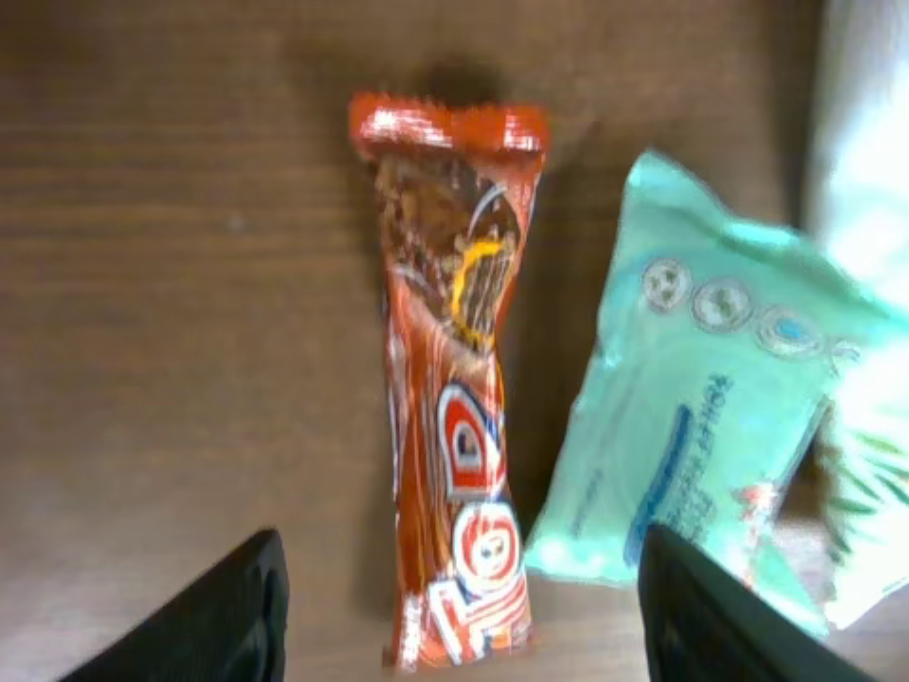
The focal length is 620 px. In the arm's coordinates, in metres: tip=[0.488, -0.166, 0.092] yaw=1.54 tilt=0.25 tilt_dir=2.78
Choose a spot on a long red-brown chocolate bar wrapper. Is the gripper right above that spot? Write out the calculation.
Long red-brown chocolate bar wrapper: pixel (455, 160)
Where the gripper would land: (442, 405)
Error right in the image ≈ 0.003 m
Error up in the image ≈ 0.064 m
Image right, in the arm's axes = (cos(yaw), sin(yaw)) = (cos(1.54), sin(1.54)) = (0.031, 1.000)
Image up, in the arm's axes = (-sin(yaw), cos(yaw)) = (-1.000, 0.031)
Move = error right · image right + error up · image up = 0.003 · (0.031, 1.000) + 0.064 · (-1.000, 0.031) = (-0.064, 0.005) m
New position = tip + move = (0.488, -0.166) + (-0.064, 0.005) = (0.424, -0.161) m
Length of the move = √((-0.064)² + 0.005²) = 0.064 m
Lined up (within 0.02 m)? 0.064 ≥ 0.02, so no
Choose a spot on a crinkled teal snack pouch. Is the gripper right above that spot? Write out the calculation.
Crinkled teal snack pouch: pixel (737, 324)
Where the gripper would land: (442, 405)
Error right in the image ≈ 0.068 m
Error up in the image ≈ 0.026 m
Image right, in the arm's axes = (cos(yaw), sin(yaw)) = (cos(1.54), sin(1.54)) = (0.031, 1.000)
Image up, in the arm's axes = (-sin(yaw), cos(yaw)) = (-1.000, 0.031)
Move = error right · image right + error up · image up = 0.068 · (0.031, 1.000) + 0.026 · (-1.000, 0.031) = (-0.024, 0.069) m
New position = tip + move = (0.488, -0.166) + (-0.024, 0.069) = (0.464, -0.097) m
Length of the move = √((-0.024)² + 0.069²) = 0.073 m
Lined up (within 0.02 m)? 0.073 ≥ 0.02, so no
